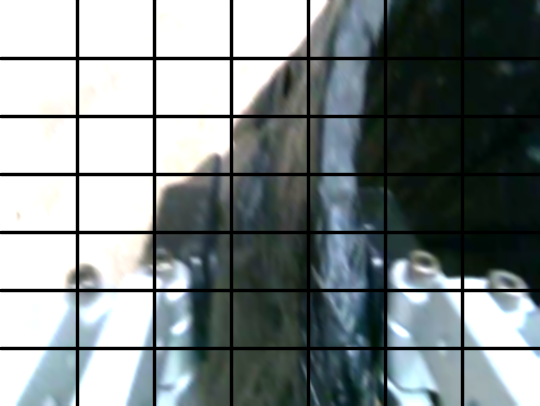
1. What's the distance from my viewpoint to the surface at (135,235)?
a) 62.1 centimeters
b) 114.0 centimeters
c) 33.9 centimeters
c)
